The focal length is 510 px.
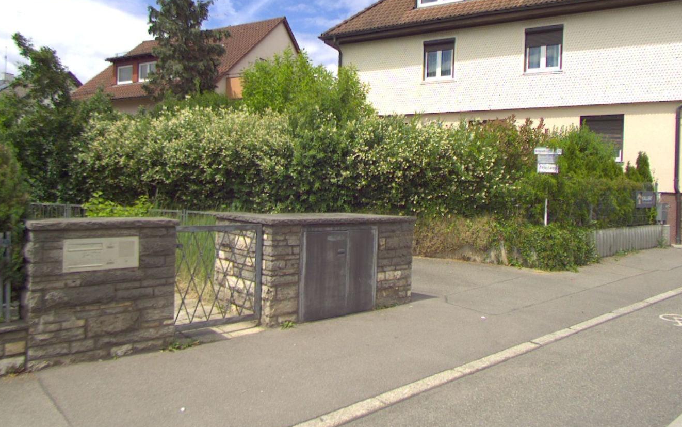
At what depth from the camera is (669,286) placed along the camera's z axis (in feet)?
28.8

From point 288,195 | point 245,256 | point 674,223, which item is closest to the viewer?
point 245,256

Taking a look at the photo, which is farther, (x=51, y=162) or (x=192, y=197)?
(x=51, y=162)

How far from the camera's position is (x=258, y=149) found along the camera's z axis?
454 inches

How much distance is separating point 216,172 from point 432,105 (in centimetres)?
937

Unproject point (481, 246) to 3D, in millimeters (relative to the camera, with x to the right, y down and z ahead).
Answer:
(2770, 622, 10421)

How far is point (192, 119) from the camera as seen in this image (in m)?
12.5

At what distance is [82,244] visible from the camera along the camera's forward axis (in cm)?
412

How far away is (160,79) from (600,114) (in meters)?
15.5

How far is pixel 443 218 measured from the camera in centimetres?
1064

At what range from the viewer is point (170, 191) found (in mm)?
12915

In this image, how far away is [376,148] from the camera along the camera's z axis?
35.2 ft

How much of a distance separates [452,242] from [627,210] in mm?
4796

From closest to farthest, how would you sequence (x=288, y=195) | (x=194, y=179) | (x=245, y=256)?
(x=245, y=256)
(x=288, y=195)
(x=194, y=179)

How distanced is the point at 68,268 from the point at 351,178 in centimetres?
753

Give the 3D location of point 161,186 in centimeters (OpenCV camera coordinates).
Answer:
(-446, -66, 1244)

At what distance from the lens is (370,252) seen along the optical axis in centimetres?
646

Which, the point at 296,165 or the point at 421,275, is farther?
the point at 296,165

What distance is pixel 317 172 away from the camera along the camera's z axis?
11.3 metres

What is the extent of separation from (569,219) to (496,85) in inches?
315

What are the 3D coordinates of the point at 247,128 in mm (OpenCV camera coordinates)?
(-2122, -1850, 11398)

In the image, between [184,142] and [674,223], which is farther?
[674,223]

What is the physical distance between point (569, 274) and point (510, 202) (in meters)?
1.76
